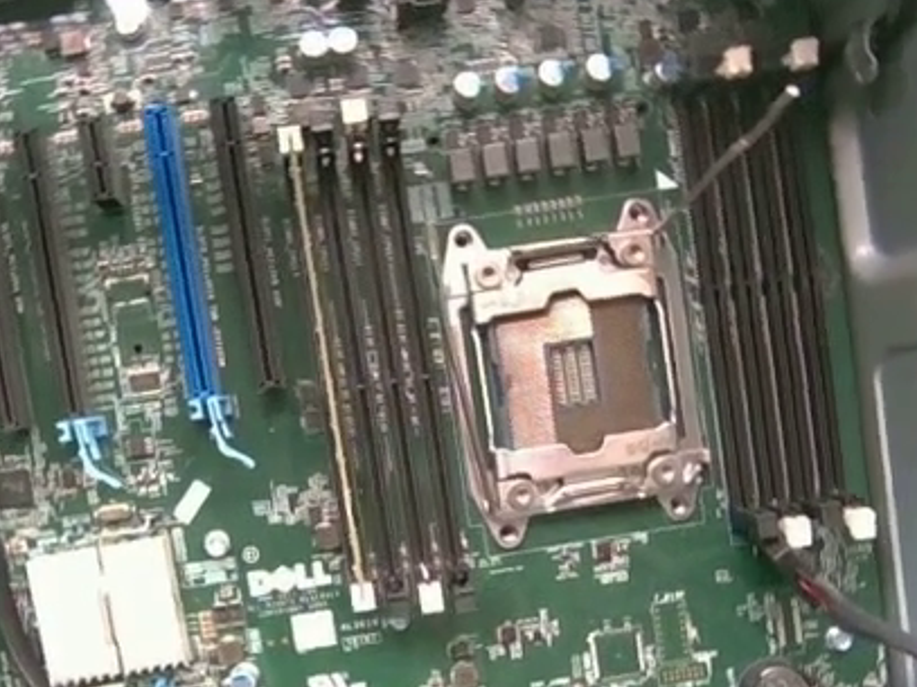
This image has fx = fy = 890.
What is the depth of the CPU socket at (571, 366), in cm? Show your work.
Real size ≈ 8.5 cm
Edge pixels: (553, 241), (593, 506)
Size in pixels = √((593 − 553)² + (506 − 241)²) = 268 px
Depth = focal length × real size ÷ size in pixels = 890 × 8.5 ÷ 268 = 28.2 cm
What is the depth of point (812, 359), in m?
0.28
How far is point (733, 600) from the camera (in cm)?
29.2
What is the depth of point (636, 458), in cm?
28.2
